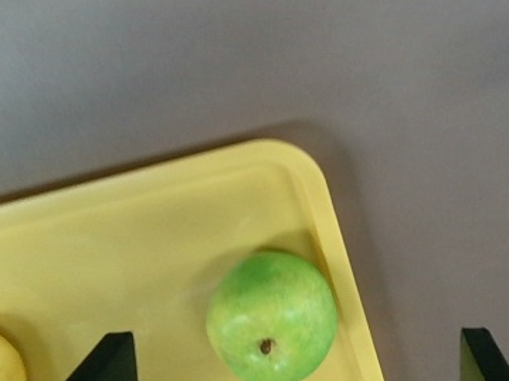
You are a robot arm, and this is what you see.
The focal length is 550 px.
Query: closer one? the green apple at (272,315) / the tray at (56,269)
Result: green apple
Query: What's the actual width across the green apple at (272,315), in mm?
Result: 78
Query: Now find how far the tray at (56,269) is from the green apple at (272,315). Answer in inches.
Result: 6.8
